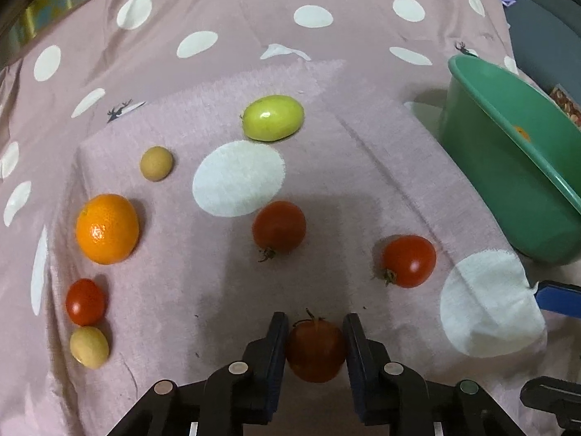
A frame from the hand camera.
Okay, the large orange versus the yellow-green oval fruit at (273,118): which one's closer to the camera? Pretty sure it's the large orange.
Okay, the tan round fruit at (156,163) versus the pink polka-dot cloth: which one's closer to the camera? Pretty sure it's the tan round fruit.
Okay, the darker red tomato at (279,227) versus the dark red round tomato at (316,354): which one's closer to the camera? Pretty sure it's the dark red round tomato.
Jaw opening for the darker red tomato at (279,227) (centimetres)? 2.9 centimeters or so.
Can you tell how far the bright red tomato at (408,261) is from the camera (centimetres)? Close to 12.1 centimeters.
